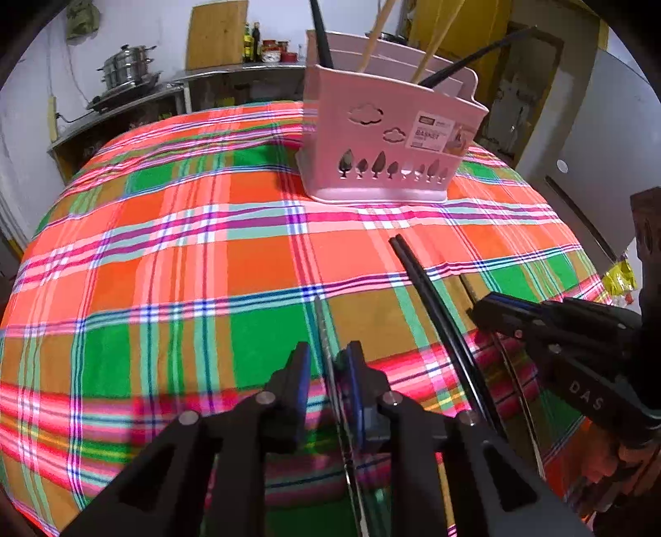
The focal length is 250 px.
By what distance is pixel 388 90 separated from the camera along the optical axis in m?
0.128

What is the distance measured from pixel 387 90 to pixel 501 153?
402.8 centimetres

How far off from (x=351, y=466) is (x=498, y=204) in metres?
0.309

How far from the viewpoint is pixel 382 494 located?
8.7 centimetres

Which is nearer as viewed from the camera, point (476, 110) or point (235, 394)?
point (235, 394)

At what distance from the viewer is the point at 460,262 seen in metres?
0.178

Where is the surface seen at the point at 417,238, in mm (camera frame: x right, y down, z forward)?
(70, -35, 187)

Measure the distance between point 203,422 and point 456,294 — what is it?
0.164m

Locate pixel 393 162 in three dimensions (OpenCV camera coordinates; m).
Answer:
(0.054, -0.099, 0.185)

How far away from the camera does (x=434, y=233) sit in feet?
0.634

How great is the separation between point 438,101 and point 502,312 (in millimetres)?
153

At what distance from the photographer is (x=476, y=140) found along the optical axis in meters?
2.536

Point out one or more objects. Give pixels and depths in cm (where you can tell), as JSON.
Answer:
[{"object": "steamer pot", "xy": [123, 74]}, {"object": "pink utensil basket", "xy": [393, 136], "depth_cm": 16.3}, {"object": "thin metal chopstick", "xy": [332, 383], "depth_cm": 12.0}]

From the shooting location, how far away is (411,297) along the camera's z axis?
0.155 meters

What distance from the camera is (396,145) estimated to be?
0.171 m

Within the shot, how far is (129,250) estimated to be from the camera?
0.477 ft

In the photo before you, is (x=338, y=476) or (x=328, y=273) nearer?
(x=338, y=476)
